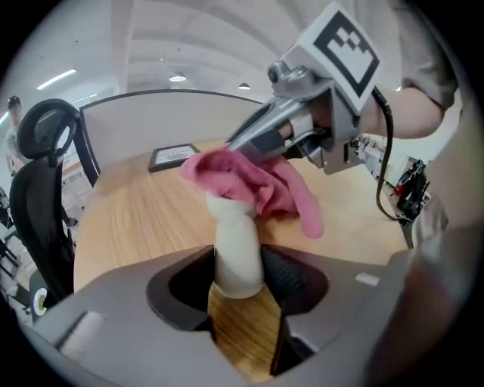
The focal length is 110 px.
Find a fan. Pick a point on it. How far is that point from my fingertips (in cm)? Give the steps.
Where the fingertips would meet: at (246, 243), depth ≈ 11.0 cm
Fan: at (236, 249), depth ≈ 9.1 cm
Forward = object depth - fingertip depth = 9.1 - 11.0 = -1.9 cm
Right of the fingertips ≈ -1.0 cm
Down from the fingertips ≈ -0.4 cm
Distance = √(forward² + right² + down²) = √((-1.9)² + (-1.0)² + (-0.4)²) = 2.2 cm
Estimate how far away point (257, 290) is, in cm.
7.6
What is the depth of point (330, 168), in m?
0.110
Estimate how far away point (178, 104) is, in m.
0.384
